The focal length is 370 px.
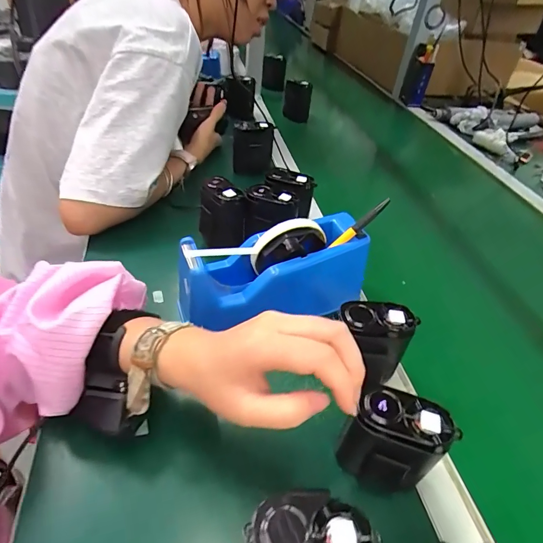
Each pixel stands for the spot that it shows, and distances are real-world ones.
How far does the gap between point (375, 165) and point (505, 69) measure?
482 millimetres

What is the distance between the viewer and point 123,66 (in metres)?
0.455

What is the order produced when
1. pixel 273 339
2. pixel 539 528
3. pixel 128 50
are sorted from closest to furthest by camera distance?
pixel 273 339 < pixel 128 50 < pixel 539 528

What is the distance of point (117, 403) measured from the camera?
0.917ft

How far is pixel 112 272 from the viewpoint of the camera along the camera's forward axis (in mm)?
326

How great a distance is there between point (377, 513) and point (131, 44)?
21.81 inches

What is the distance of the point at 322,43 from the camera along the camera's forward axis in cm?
210.5

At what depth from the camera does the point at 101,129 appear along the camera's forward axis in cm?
45.2

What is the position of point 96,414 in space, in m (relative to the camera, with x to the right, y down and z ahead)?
(-0.134, 0.110, 0.286)

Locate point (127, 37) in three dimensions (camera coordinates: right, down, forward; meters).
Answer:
(-0.175, -0.284, 0.454)

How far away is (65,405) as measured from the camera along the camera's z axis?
0.279m

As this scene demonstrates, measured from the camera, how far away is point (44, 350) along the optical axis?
0.857ft

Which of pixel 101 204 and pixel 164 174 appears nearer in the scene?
pixel 101 204

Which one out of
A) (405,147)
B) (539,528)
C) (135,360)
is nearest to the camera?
(135,360)

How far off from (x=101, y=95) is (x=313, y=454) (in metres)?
0.480

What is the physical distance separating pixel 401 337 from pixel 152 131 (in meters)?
0.390

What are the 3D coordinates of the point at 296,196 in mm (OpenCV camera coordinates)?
(31, -93, 468)

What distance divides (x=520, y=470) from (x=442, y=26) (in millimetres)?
1231

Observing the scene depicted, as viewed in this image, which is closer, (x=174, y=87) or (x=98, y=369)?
(x=98, y=369)

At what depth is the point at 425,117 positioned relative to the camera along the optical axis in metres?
1.043

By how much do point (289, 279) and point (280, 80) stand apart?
921mm

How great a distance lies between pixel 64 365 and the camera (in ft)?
0.879

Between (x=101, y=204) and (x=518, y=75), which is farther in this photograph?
(x=518, y=75)
